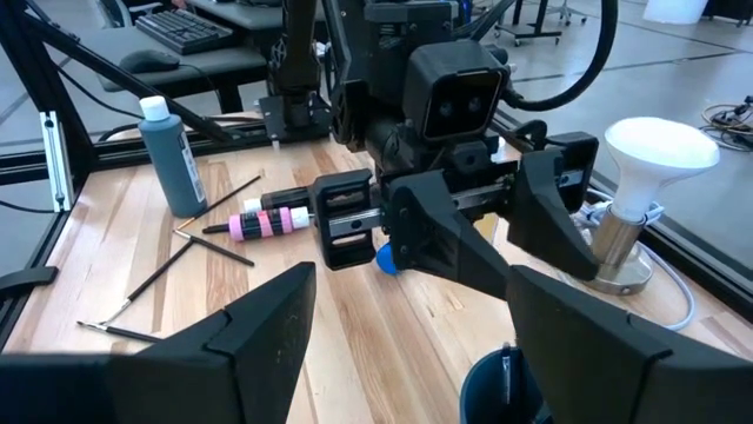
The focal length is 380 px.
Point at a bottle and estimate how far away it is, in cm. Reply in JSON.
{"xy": [160, 127], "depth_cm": 45.8}
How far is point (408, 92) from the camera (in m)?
0.227
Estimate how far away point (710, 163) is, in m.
0.336
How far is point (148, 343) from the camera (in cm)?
37.5
